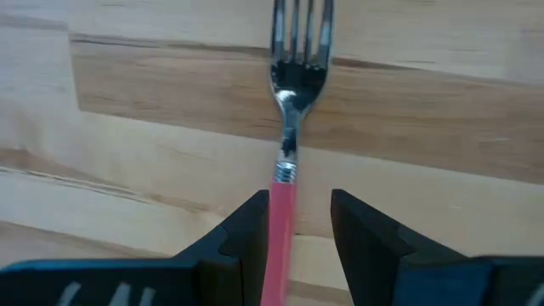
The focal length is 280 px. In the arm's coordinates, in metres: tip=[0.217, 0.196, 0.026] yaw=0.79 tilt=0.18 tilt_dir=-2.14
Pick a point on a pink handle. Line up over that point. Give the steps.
Pink handle: pixel (282, 204)
Going straight down, the gripper lands at: (307, 167)
Error right in the image ≈ -0.011 m
Error up in the image ≈ -0.015 m
Image right, in the arm's axes = (cos(yaw), sin(yaw)) = (cos(0.79), sin(0.79)) = (0.704, 0.710)
Image up, in the arm's axes = (-sin(yaw), cos(yaw)) = (-0.710, 0.704)
Move = error right × image right + error up × image up = -0.011 × (0.704, 0.710) + (-0.015) × (-0.710, 0.704) = (0.003, -0.018) m
Target = tip + move = (0.217, 0.196) + (0.003, -0.018) = (0.220, 0.178) m
Distance to move = √(0.003² + (-0.018)²) = 0.018 m
Lined up before the move (within 0.02 m)? 0.018 < 0.02, so yes
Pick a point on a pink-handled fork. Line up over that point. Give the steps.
Pink-handled fork: pixel (299, 69)
Going straight down, the gripper lands at: (307, 167)
Error right in the image ≈ -0.005 m
Error up in the image ≈ 0.047 m
Image right, in the arm's axes = (cos(yaw), sin(yaw)) = (cos(0.79), sin(0.79)) = (0.704, 0.710)
Image up, in the arm's axes = (-sin(yaw), cos(yaw)) = (-0.710, 0.704)
Move = error right × image right + error up × image up = -0.005 × (0.704, 0.710) + 0.047 × (-0.710, 0.704) = (-0.037, 0.030) m
Target = tip + move = (0.217, 0.196) + (-0.037, 0.030) = (0.180, 0.226) m
Distance to move = √((-0.037)² + 0.030²) = 0.048 m
Lined up before the move (within 0.02 m)? 0.048 ≥ 0.02, so no
